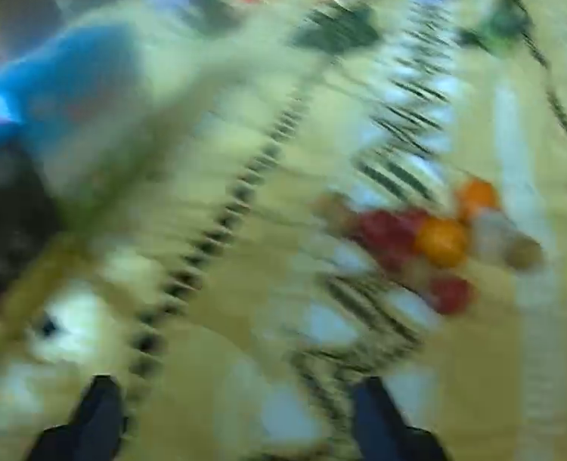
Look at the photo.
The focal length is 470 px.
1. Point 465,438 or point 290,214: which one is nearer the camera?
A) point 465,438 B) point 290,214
A
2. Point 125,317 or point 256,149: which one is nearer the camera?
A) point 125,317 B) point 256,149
A
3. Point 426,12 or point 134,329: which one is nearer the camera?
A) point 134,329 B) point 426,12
A
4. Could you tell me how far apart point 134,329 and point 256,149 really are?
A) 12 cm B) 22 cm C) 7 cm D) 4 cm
B
